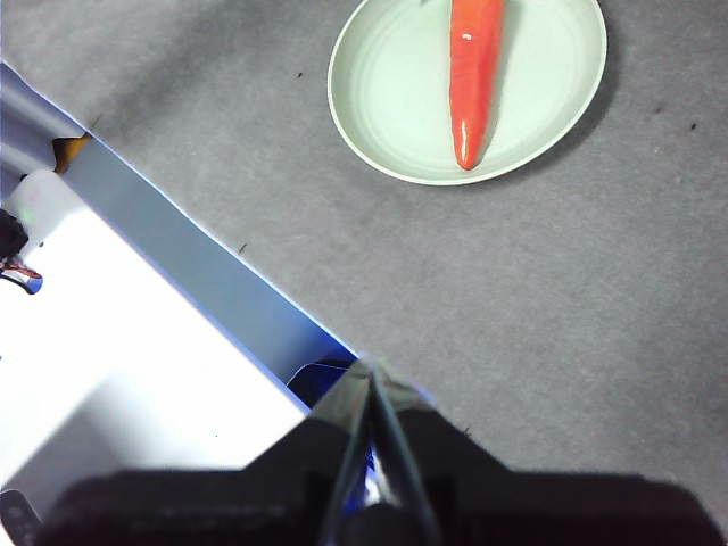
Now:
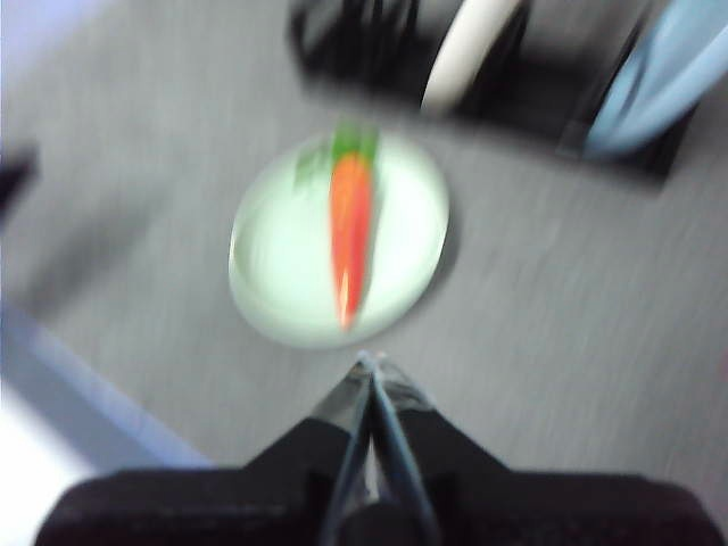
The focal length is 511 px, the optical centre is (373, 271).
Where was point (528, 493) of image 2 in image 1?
on the gripper
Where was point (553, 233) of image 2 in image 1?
out of view
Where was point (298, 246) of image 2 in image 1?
[409, 80]
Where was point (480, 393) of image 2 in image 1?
[614, 276]
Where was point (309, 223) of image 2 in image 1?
[424, 52]
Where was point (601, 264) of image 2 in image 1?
out of view
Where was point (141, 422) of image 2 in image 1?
[237, 263]
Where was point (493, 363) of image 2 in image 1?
[635, 244]
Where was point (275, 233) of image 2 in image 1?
[382, 63]
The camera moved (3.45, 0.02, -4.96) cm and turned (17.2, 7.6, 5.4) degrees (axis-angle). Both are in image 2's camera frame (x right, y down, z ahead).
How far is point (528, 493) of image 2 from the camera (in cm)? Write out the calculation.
Match in image 1: it moves with the camera, so can't triangulate
Estimated depth ≈ 5.5 cm
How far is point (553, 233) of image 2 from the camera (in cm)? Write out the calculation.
Match in image 1: out of view, so can't triangulate
Estimated depth ≈ 44.5 cm
